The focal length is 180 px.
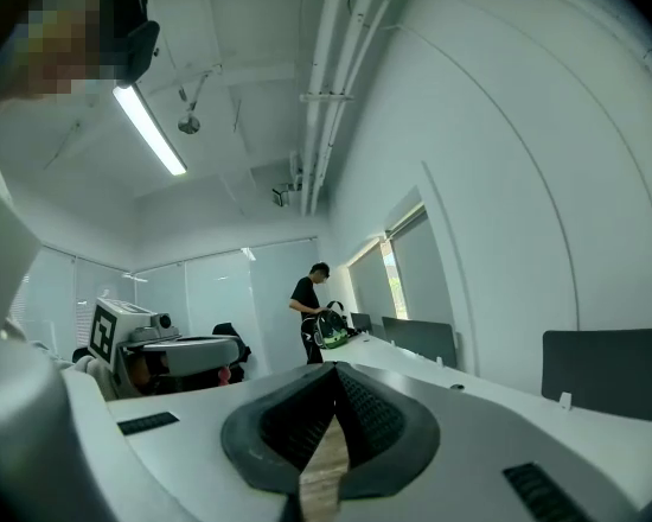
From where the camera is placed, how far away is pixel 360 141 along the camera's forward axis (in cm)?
154.1

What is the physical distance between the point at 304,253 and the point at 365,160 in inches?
67.96

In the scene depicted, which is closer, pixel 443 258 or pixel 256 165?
pixel 443 258

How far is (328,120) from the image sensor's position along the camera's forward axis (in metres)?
1.439

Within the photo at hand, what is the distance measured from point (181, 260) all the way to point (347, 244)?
2784mm

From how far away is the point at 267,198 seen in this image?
3.082 m

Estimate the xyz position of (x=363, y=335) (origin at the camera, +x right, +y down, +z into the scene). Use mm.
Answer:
(404, 806, 1825)

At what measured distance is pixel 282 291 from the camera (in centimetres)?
268.9

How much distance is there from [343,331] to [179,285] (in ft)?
9.108

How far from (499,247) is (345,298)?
231.4 cm

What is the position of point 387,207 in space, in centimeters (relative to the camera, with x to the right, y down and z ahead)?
(46.1, -41.8, 130.6)

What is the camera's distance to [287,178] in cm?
314.9

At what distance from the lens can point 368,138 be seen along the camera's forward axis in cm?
139.0

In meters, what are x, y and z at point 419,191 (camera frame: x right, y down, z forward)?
(0.542, -0.419, 0.957)

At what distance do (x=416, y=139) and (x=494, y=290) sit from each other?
0.880 meters

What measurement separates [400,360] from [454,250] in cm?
70.3

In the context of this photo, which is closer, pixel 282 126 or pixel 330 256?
pixel 282 126

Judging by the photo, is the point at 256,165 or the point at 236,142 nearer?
the point at 236,142

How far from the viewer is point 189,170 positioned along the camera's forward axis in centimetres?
249.3

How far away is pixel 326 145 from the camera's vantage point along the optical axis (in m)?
1.726

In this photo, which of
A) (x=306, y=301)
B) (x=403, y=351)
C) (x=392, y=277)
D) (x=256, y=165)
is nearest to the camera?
(x=403, y=351)

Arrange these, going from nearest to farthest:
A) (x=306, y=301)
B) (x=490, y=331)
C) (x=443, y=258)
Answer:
(x=490, y=331)
(x=443, y=258)
(x=306, y=301)

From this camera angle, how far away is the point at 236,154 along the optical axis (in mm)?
2337
